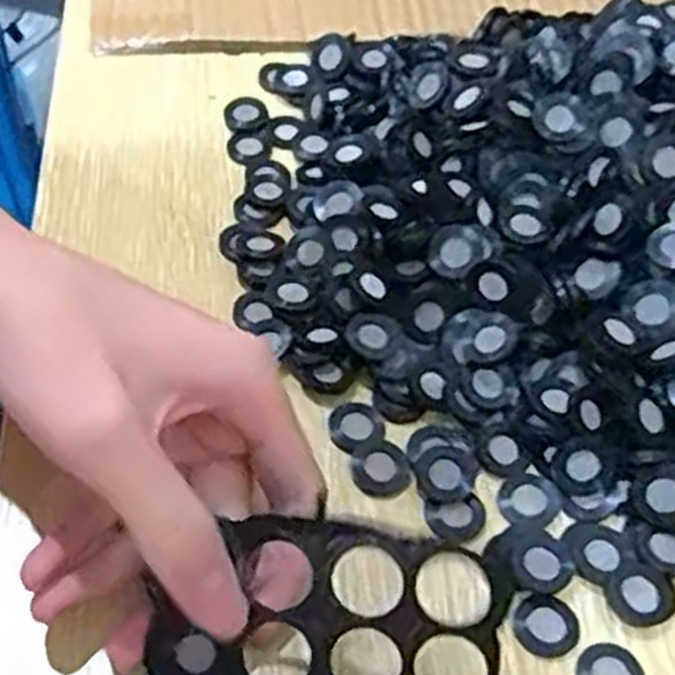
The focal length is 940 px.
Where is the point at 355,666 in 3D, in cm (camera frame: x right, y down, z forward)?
(0.5, 9.5, 26.8)

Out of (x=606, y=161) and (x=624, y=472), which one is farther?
(x=606, y=161)

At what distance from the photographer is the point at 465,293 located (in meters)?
0.339

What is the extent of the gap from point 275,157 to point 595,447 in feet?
0.580

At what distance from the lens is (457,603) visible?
257 millimetres

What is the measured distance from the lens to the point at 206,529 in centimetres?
22.6

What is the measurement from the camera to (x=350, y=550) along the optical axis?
0.255 meters

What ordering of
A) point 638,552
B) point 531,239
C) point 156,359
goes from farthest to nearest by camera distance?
point 531,239
point 638,552
point 156,359

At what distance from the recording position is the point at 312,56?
1.394ft

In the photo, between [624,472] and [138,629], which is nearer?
[138,629]

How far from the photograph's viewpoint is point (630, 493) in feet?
1.006

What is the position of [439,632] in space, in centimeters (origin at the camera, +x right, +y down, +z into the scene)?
(2.7, 7.9, 25.1)

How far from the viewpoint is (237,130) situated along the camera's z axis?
403mm

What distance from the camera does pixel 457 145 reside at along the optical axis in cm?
37.0

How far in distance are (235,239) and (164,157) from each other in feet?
0.188

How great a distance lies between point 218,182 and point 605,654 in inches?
8.88

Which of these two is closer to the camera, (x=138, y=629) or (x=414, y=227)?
(x=138, y=629)

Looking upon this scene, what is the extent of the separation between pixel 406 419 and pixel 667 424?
0.264ft

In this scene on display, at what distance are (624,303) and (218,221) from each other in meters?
0.151

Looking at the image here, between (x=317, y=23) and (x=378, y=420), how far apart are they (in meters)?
0.217

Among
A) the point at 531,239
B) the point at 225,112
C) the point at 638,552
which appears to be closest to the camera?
the point at 638,552

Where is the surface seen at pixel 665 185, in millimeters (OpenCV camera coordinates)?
(111, -51, 346)

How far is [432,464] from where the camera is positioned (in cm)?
30.7
